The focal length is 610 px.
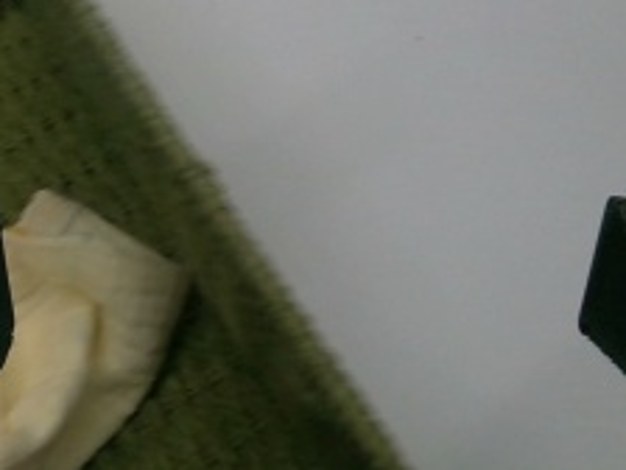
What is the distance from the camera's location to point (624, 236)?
0.299ft

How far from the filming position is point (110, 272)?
0.683ft

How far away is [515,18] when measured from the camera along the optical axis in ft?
0.99

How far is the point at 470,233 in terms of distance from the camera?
260 millimetres

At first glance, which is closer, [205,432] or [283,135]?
[205,432]

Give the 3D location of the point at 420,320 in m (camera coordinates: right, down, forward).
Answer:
(0.042, 0.034, 0.244)

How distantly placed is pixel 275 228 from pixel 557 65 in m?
0.15

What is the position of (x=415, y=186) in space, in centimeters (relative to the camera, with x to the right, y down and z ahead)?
(4.3, -2.1, 26.5)

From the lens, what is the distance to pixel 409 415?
23.1cm

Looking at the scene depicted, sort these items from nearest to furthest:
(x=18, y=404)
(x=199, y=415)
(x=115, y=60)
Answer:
(x=115, y=60) → (x=18, y=404) → (x=199, y=415)

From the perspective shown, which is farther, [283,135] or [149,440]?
[283,135]

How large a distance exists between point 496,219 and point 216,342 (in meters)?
0.13

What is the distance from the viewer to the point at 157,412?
0.719ft

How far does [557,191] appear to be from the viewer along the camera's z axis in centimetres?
27.0

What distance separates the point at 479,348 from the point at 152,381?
0.413 feet

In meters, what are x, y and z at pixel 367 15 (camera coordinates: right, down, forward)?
(0.026, -0.106, 0.296)

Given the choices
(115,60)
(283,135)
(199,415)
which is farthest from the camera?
(283,135)

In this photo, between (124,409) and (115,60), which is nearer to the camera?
(115,60)

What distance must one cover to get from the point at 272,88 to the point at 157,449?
161 mm

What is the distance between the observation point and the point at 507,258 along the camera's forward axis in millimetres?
257

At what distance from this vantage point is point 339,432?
0.13 meters

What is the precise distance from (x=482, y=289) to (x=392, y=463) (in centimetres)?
15.2
